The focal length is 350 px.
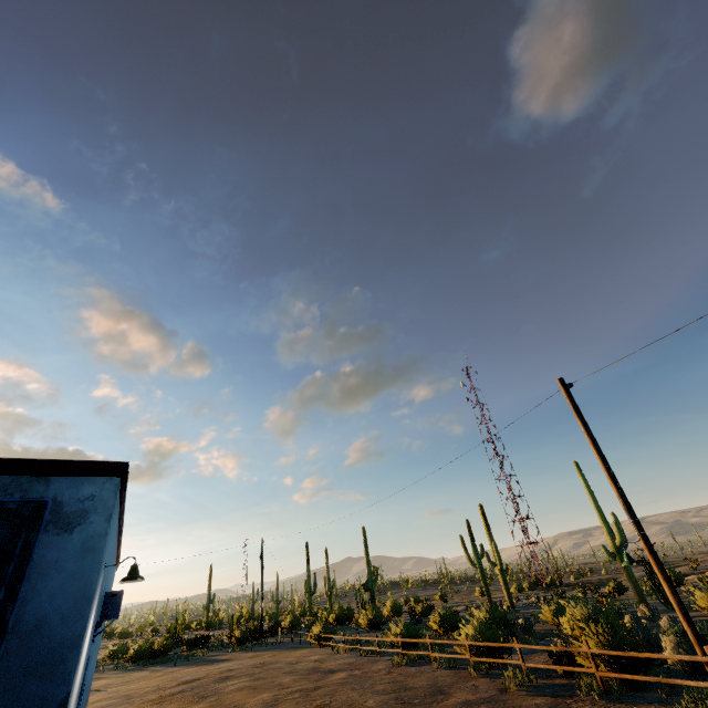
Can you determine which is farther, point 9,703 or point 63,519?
point 63,519

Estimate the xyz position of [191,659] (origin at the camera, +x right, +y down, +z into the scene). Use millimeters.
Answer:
(-12955, 24450, 28297)

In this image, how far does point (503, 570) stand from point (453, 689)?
31.3m

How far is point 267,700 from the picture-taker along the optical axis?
38.8 feet

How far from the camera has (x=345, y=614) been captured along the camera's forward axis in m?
39.3

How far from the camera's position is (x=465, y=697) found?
9.83 meters

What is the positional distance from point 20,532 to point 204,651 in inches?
1501

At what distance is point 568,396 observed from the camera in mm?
10844

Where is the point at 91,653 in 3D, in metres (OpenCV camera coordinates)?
(-6.23, 7.09, 8.39)

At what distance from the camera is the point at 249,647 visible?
30.0m

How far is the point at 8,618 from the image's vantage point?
15.9ft

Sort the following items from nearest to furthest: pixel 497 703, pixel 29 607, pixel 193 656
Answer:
1. pixel 29 607
2. pixel 497 703
3. pixel 193 656

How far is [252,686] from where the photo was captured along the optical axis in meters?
14.7

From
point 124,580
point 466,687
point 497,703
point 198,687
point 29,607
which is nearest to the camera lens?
point 29,607

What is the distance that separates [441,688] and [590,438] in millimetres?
9037

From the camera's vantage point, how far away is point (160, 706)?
13797mm

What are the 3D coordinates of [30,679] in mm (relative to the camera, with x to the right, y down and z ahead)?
(-4245, 4274, 4645)

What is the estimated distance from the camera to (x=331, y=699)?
11055 millimetres

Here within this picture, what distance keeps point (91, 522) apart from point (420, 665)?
16.1 metres

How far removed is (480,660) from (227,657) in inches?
910

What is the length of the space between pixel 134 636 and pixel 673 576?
9416 centimetres

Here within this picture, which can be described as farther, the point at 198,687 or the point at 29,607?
the point at 198,687

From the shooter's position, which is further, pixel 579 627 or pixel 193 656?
pixel 193 656
